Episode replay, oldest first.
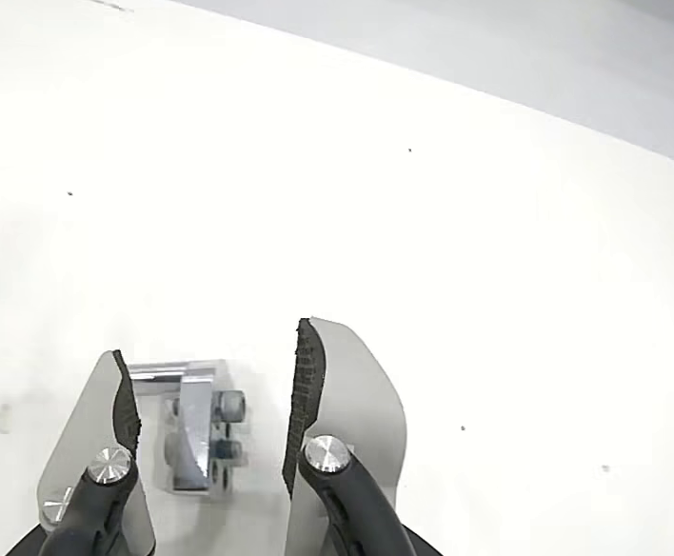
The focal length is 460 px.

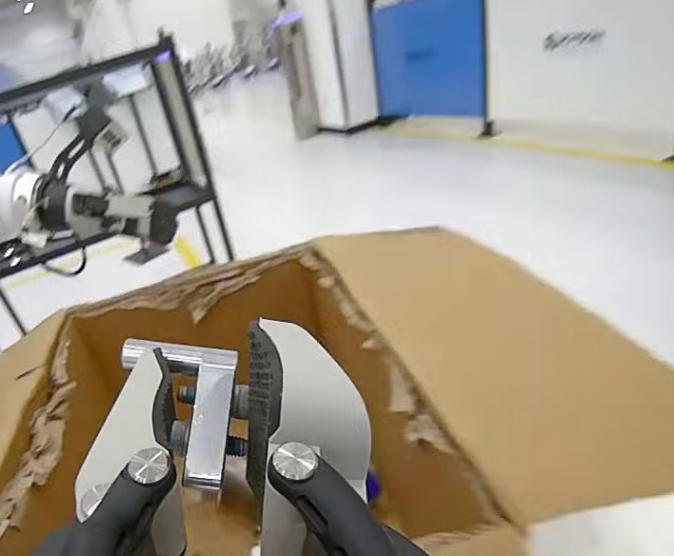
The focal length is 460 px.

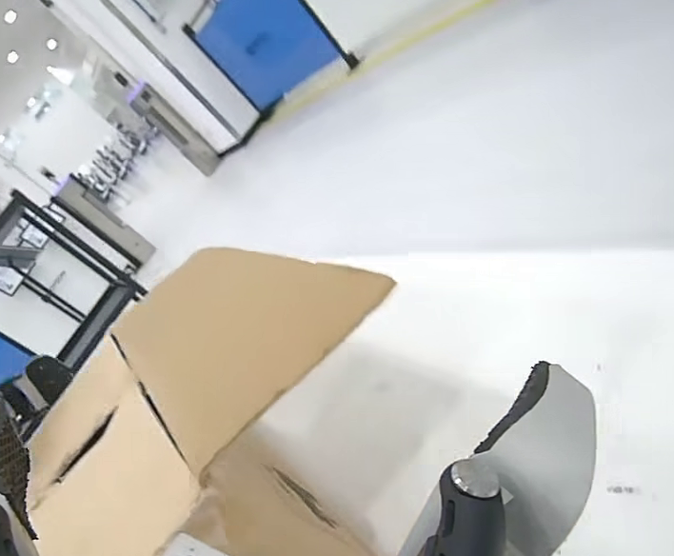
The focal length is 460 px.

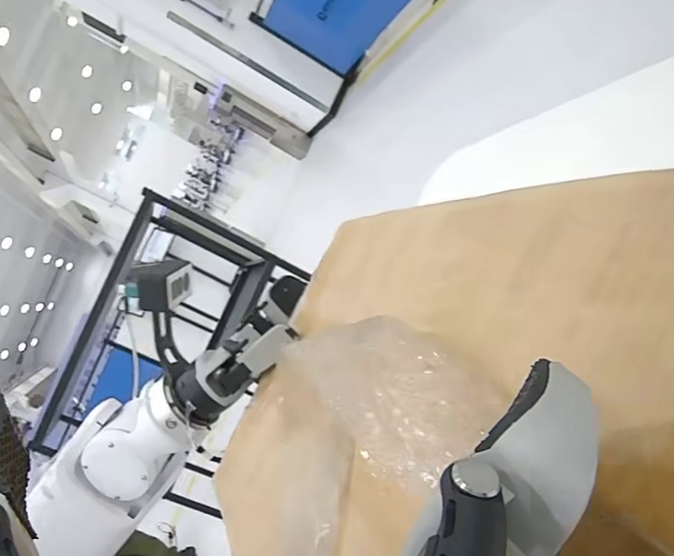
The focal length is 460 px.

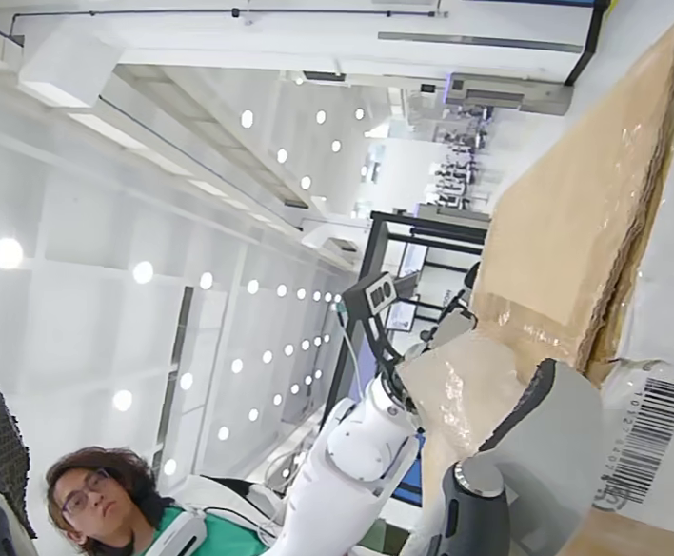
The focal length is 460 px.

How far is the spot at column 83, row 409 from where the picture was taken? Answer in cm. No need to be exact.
around 401 cm
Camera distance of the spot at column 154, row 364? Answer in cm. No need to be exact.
around 481 cm
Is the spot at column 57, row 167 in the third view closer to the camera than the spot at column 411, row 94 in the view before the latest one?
nope
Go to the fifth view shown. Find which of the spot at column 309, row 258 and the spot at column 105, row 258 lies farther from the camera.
the spot at column 309, row 258
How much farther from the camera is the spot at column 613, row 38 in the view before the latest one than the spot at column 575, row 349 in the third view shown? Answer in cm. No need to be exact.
137 cm
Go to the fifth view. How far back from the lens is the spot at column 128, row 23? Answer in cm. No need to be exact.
around 370 cm
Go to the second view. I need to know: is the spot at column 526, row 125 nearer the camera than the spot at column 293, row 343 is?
nope
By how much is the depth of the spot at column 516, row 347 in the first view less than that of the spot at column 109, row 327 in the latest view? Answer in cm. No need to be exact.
409 cm
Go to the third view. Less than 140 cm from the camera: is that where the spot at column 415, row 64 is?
nope
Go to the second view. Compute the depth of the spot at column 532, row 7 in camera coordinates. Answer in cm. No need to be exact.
around 329 cm
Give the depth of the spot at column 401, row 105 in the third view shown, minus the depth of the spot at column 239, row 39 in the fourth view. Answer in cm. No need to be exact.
-142 cm
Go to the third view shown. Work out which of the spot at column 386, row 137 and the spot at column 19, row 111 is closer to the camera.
the spot at column 386, row 137
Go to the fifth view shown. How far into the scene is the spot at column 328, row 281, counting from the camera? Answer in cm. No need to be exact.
around 682 cm
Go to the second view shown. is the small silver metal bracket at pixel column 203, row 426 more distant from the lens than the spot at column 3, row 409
nope
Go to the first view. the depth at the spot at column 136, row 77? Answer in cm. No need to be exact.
around 22 cm
